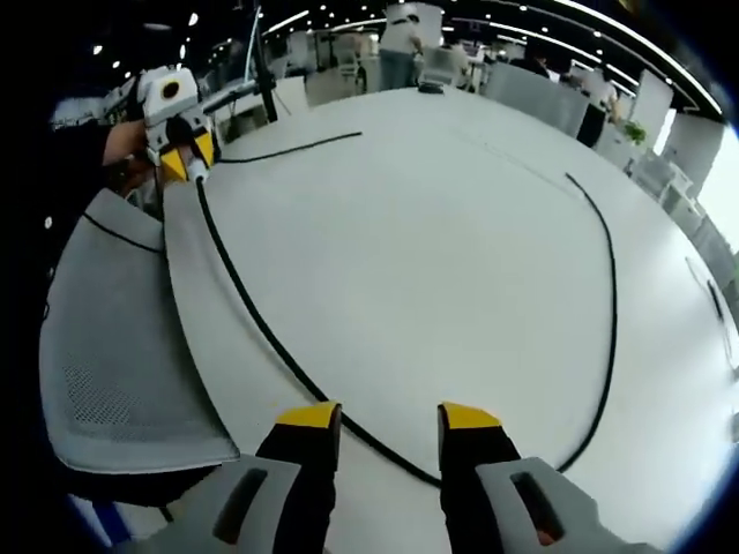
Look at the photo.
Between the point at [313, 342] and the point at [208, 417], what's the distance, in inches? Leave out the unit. 5.3
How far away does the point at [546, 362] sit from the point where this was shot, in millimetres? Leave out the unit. 175
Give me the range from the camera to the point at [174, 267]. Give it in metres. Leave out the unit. 0.256
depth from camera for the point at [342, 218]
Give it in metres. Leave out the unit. 0.282
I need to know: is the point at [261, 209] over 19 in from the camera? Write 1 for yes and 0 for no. 0
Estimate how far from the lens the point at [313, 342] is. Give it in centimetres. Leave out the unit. 19.8
